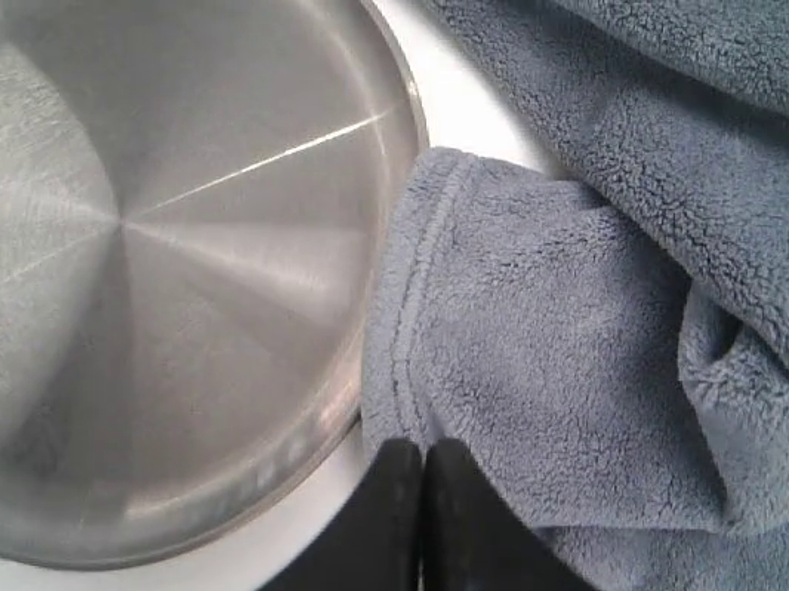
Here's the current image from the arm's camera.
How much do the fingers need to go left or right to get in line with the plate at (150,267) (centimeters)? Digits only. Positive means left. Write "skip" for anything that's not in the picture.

10.2

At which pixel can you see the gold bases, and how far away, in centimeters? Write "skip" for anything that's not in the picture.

skip

